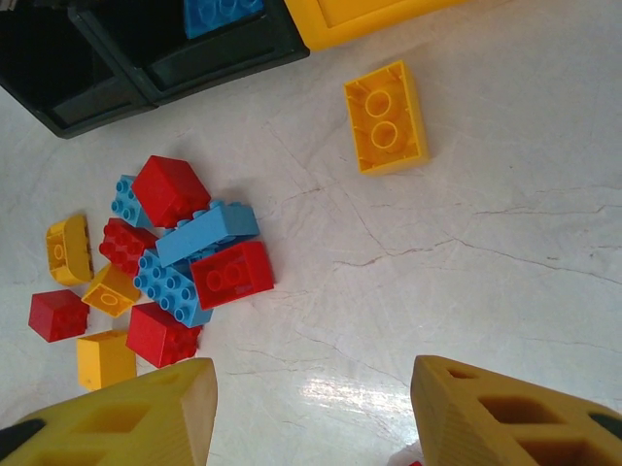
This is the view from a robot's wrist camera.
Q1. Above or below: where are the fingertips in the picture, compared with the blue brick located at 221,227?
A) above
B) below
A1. B

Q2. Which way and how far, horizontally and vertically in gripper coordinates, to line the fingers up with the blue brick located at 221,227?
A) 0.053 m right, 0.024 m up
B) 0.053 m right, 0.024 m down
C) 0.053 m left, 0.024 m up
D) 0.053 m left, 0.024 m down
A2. D

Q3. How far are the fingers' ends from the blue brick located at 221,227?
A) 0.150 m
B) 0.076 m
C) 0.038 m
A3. A

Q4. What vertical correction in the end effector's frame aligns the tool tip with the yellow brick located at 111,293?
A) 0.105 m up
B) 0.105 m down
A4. B

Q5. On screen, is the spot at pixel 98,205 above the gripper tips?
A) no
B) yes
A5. B

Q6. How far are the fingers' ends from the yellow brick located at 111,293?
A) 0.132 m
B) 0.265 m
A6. B

